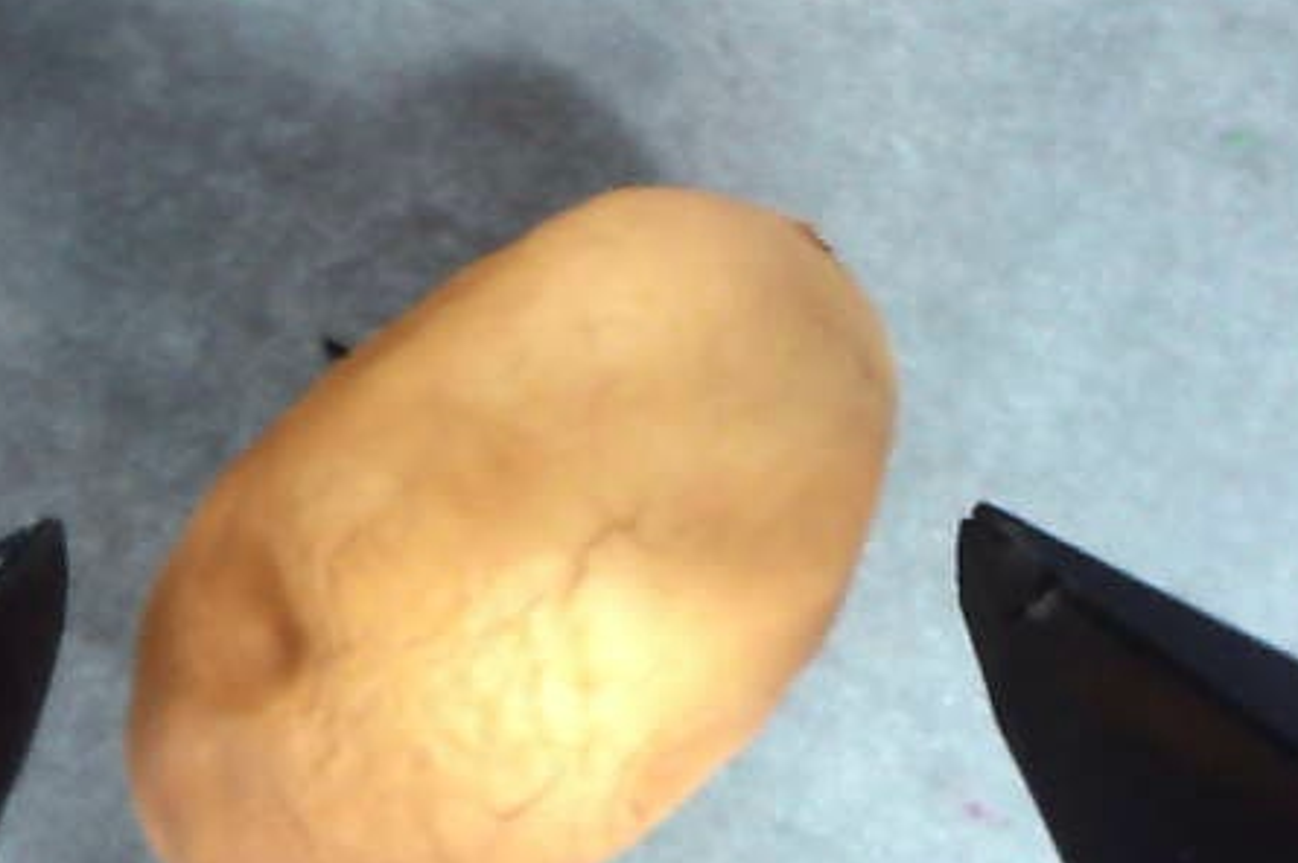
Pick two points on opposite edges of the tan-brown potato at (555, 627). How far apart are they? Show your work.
Actual size: about 5.4 cm
Edges: (333, 368), (694, 789)
Apparent size = sqrt((694 - 333)^2 + (789 - 368)^2) = 555 px
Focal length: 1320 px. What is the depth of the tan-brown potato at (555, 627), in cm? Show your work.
Distance from the camera = focal length * actual size / apparent size = 1320 * 5.4 / 555 = 12.8 cm
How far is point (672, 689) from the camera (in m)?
0.12
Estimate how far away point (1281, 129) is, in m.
0.17
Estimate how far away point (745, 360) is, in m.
0.12
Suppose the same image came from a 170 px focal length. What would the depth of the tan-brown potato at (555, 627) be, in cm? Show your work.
Distance from the camera = focal length * actual size / apparent size = 170 * 5.4 / 555 = 1.7 cm
